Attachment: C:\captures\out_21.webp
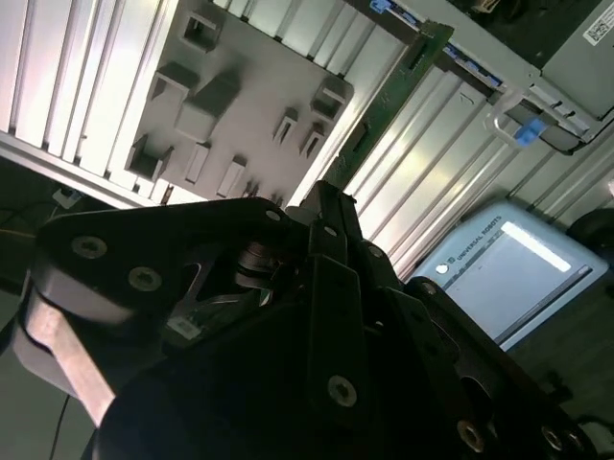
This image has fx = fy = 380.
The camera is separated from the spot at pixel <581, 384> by 2.070 meters.
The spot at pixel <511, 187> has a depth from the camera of 0.500 meters.
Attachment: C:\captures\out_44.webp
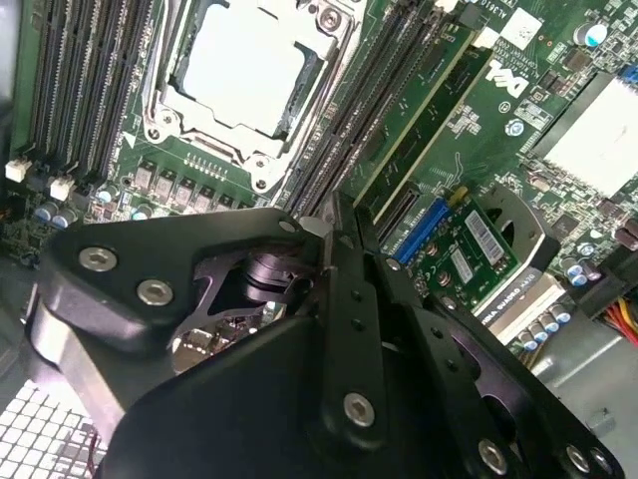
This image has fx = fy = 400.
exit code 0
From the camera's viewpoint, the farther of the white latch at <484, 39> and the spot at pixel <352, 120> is the spot at pixel <352, 120>.
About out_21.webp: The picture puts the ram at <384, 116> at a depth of 0.167 meters.
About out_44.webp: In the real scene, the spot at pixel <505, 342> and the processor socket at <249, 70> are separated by 0.209 meters, point to point.
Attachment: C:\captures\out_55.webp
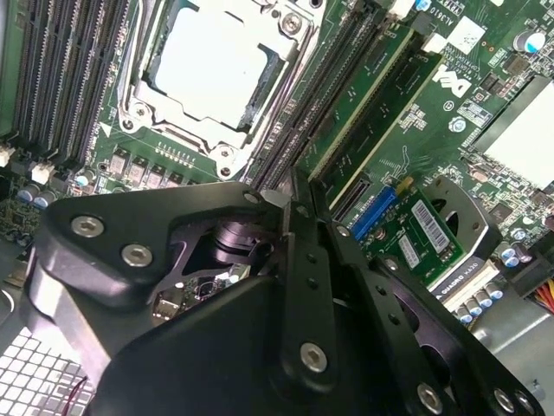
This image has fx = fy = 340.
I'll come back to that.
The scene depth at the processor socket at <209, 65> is 0.156 meters.
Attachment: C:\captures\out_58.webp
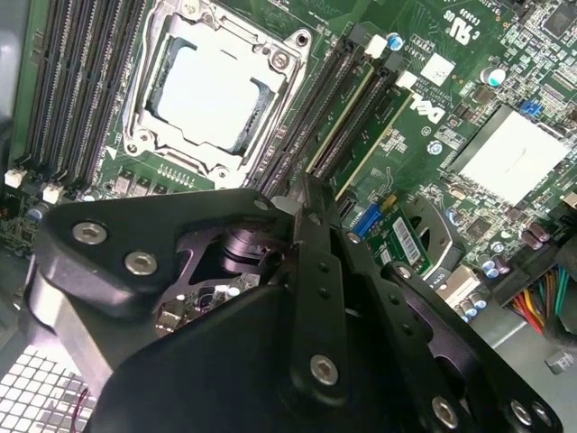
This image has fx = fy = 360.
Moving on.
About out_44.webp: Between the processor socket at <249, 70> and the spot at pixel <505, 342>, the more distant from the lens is the spot at pixel <505, 342>.
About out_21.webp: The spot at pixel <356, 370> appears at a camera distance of 0.072 meters.
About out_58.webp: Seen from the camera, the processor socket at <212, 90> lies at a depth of 0.178 meters.
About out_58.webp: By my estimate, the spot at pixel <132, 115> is 0.188 meters from the camera.
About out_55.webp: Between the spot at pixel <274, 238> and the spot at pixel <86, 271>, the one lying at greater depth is the spot at pixel <274, 238>.
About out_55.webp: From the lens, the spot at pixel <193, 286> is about 0.235 meters away.
